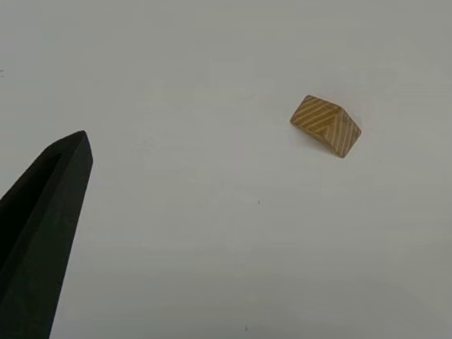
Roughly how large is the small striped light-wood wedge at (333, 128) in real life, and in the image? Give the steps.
Actual size ≈ 4.8 cm
Opposite edges: (300, 104), (354, 143)
Size in the image = √((354 - 300)² + (143 - 104)²) = 67 px
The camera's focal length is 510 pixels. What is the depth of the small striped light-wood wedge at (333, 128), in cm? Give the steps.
Depth = focal length × actual size / size in the image = 510 × 4.8 / 67 = 36.5 cm
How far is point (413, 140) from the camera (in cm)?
37.6
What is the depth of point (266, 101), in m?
0.377
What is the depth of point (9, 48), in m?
0.377
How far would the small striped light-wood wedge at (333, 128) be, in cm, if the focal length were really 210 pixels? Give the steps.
Depth = focal length × actual size / size in the image = 210 × 4.8 / 67 = 15.0 cm
